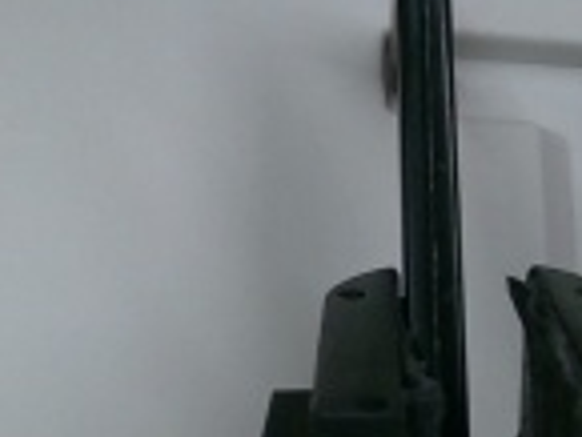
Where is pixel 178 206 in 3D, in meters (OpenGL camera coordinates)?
(-0.019, 0.002, -0.158)

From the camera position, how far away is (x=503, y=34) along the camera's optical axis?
0.560 ft

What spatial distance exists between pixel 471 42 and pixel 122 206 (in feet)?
0.242

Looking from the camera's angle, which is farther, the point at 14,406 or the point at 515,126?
the point at 515,126

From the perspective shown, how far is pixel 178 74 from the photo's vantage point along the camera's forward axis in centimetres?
16.5

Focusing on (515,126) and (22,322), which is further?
(515,126)

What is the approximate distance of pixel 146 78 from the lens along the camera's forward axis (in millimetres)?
164

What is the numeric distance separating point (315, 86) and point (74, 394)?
70mm

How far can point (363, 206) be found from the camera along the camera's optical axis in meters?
0.161

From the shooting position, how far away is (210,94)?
0.540 feet

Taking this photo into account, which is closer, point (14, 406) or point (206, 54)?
point (14, 406)

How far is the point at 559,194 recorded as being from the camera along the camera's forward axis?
166mm

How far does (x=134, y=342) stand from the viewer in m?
0.150

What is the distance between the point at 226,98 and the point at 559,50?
2.62 inches

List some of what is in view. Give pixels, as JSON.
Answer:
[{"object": "thin black handle", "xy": [431, 202]}]

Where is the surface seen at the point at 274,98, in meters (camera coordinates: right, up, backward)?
(-0.002, 0.022, -0.166)

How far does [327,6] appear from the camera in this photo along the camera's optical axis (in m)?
0.172
